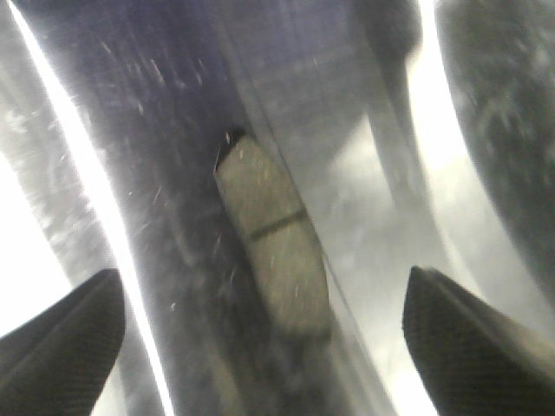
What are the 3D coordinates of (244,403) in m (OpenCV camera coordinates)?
(-0.012, 0.107, 0.214)

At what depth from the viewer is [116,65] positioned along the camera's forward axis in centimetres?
24.4

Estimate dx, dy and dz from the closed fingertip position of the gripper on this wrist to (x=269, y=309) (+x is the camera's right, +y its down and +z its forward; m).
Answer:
(0.001, 0.033, 0.100)

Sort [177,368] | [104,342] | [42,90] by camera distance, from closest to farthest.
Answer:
[104,342] < [177,368] < [42,90]

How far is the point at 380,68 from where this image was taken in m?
0.255

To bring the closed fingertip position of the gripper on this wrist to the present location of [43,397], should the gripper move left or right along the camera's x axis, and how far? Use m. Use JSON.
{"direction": "left", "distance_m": 0.040}

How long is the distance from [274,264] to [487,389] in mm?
145

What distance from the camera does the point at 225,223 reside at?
0.751 ft

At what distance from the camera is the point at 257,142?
0.239m

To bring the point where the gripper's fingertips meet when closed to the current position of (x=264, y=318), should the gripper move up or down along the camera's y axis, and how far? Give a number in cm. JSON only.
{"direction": "down", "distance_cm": 3.7}

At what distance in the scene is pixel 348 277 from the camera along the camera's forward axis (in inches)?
8.97

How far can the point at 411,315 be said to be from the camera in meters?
0.116

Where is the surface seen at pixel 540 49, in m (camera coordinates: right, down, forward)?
(0.169, -0.086, 0.266)

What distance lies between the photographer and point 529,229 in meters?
0.243

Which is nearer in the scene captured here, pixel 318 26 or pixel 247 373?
pixel 247 373

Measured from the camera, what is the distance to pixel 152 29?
0.819 feet

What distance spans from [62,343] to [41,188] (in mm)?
169

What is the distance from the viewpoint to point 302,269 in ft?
0.721

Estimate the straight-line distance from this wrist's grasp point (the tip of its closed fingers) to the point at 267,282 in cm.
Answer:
10.1

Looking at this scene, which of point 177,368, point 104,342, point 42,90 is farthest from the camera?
point 42,90

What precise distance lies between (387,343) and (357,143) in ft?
0.358

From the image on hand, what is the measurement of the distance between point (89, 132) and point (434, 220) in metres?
0.197

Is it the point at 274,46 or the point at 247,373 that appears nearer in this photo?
the point at 247,373

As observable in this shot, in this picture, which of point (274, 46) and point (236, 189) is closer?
point (236, 189)

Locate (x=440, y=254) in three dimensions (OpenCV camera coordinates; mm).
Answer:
(95, 36, 236)

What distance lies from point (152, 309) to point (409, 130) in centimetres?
17.3

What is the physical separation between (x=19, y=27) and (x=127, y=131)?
0.288 ft
